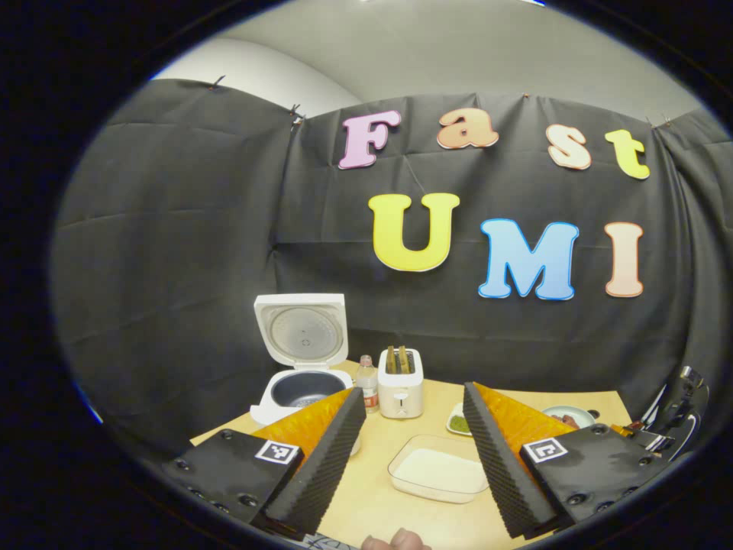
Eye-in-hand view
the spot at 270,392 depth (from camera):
0.578 m.
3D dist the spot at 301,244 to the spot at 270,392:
0.789 m.
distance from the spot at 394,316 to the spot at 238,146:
1.204 m.
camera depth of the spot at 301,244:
1.163 m.
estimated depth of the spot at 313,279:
1.156 m.
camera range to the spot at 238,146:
0.932 m.
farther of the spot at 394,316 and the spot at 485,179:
The spot at 394,316.
